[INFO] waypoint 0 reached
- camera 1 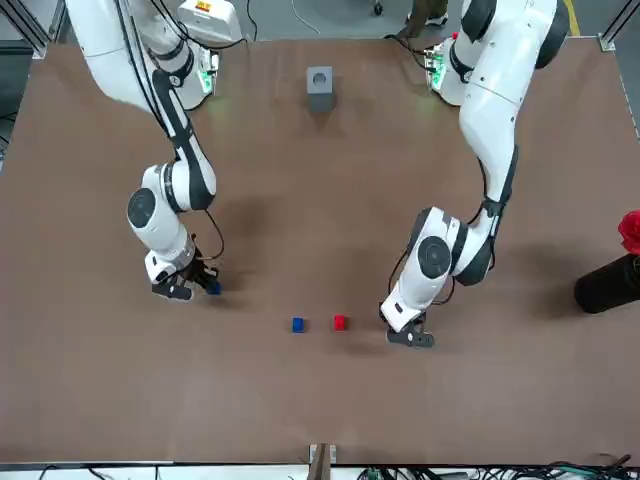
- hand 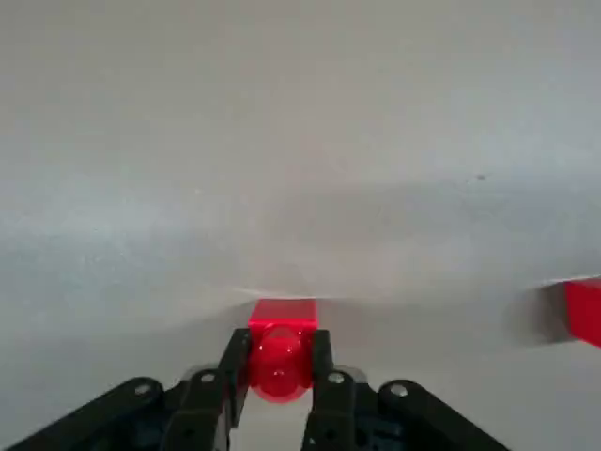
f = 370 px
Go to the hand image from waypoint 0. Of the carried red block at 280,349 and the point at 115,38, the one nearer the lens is the carried red block at 280,349.
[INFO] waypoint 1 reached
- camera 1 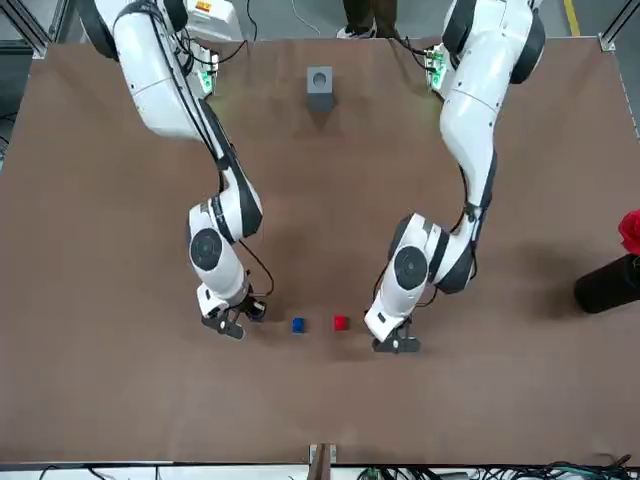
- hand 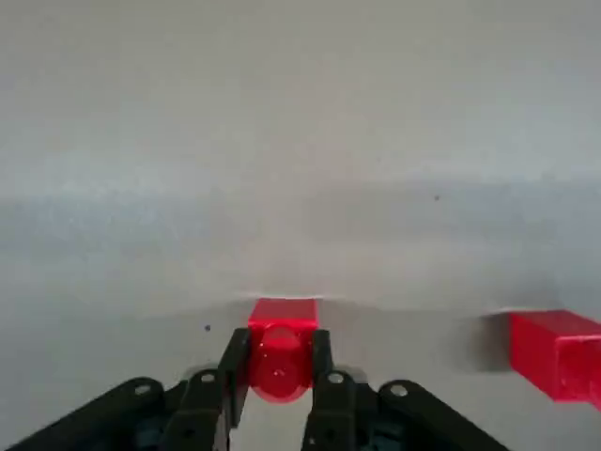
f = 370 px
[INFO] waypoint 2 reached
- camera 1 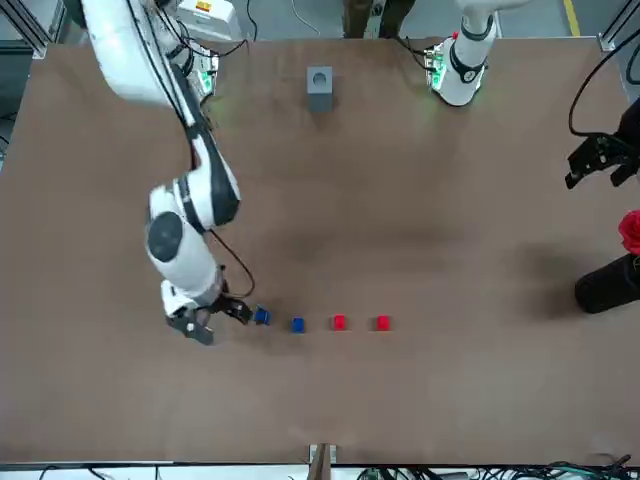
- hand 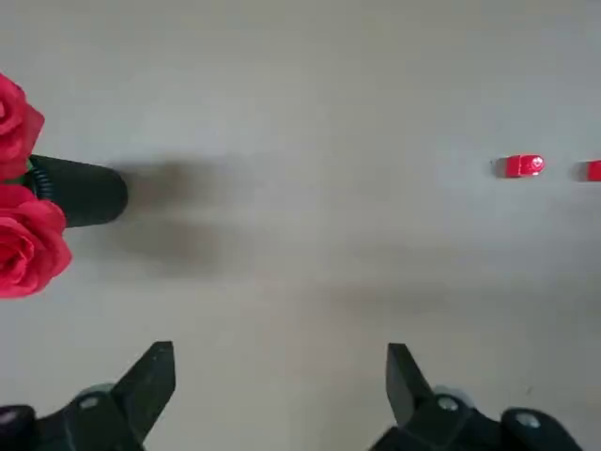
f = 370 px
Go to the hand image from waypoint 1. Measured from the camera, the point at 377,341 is 0.193 meters away.
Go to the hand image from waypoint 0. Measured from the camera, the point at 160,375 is 0.195 meters away.
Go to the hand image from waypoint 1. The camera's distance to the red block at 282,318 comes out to 0.158 meters.
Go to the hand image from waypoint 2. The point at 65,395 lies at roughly 0.630 meters from the camera.
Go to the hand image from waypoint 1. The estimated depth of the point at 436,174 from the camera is 0.187 meters.
